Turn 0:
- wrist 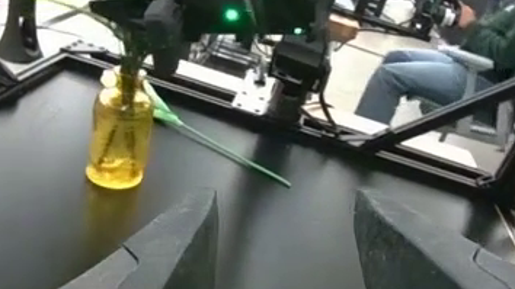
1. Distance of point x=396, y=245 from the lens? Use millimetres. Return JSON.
{"result_mm": 84}
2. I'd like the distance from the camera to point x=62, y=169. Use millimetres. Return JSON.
{"result_mm": 523}
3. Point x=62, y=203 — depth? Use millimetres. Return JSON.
{"result_mm": 475}
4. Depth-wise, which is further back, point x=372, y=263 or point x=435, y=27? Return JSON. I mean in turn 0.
{"result": "point x=435, y=27"}
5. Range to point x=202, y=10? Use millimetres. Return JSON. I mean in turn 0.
{"result_mm": 408}
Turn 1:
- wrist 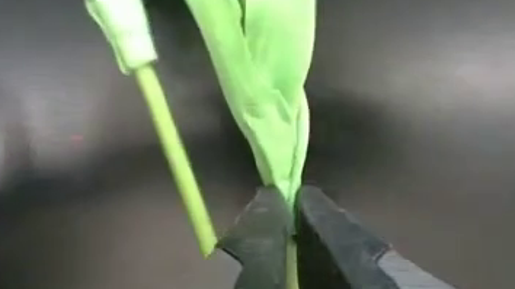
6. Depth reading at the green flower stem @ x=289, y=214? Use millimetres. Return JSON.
{"result_mm": 92}
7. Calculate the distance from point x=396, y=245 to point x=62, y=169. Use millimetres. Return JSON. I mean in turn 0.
{"result_mm": 503}
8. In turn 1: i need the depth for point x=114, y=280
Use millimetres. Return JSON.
{"result_mm": 138}
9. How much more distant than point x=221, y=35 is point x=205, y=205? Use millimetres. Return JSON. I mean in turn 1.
{"result_mm": 21}
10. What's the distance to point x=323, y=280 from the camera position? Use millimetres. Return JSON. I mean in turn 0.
{"result_mm": 483}
